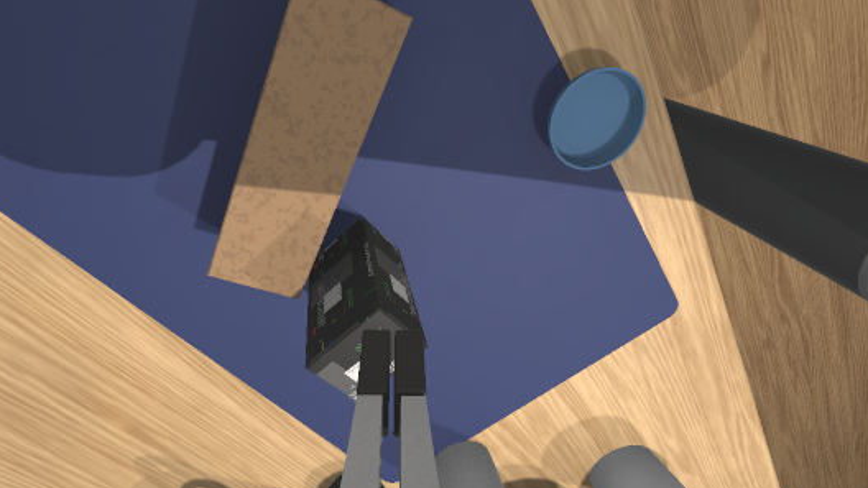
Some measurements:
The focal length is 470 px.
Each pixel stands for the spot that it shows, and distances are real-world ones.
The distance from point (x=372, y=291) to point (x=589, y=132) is 16 centimetres.
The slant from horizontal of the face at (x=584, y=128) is 0°.
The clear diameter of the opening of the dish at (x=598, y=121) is 5 centimetres.
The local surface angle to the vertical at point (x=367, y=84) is 90°.
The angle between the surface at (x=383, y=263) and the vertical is 0°.
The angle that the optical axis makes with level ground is 59°.
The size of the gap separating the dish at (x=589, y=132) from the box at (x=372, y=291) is 10 centimetres.
